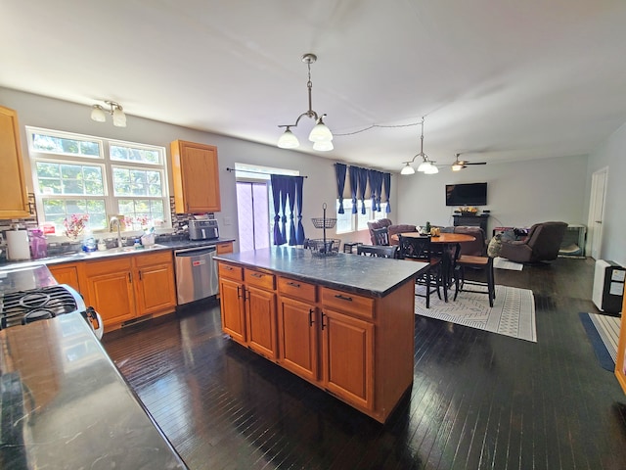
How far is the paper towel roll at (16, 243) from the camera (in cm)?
269.9
